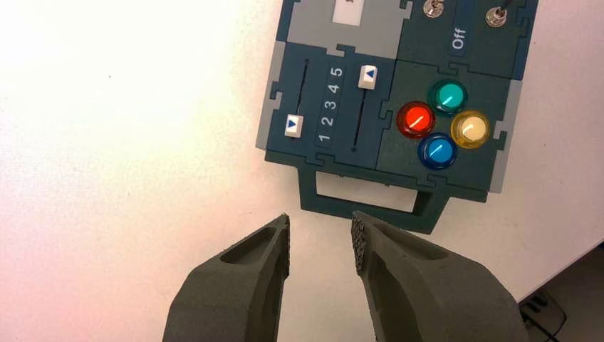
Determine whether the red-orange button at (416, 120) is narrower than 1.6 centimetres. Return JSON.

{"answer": false}

